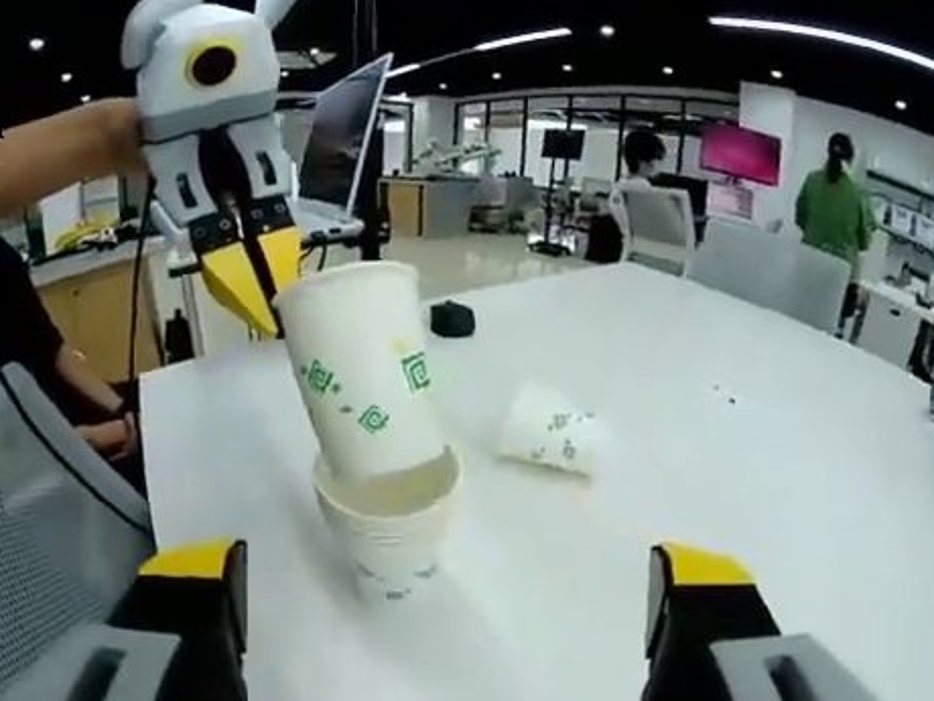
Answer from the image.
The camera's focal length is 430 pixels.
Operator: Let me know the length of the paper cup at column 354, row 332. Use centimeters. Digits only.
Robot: 8.5
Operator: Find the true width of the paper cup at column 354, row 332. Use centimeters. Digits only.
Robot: 5.4
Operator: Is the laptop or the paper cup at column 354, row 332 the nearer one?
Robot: paper cup
